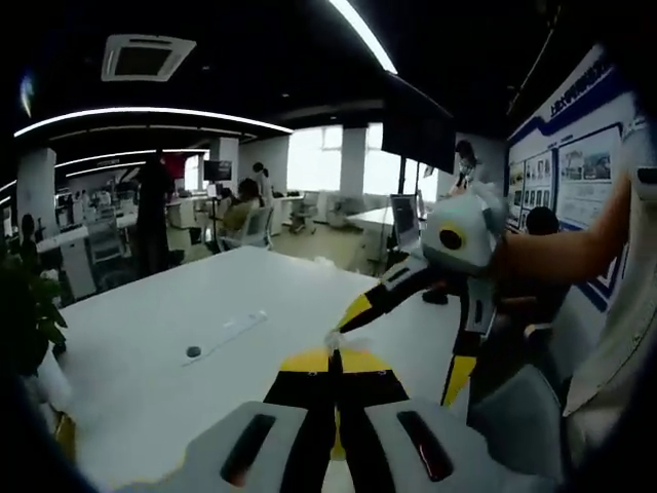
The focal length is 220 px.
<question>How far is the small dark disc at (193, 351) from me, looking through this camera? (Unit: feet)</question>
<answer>1.3 feet.</answer>
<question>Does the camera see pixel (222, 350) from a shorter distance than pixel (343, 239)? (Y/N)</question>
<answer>Y.</answer>
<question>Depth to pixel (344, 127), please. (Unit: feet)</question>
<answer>15.5 feet.</answer>
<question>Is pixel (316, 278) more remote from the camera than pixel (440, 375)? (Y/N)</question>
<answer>Y.</answer>
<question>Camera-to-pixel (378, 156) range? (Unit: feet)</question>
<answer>14.9 feet.</answer>
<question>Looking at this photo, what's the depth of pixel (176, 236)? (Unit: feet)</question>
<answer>13.2 feet.</answer>
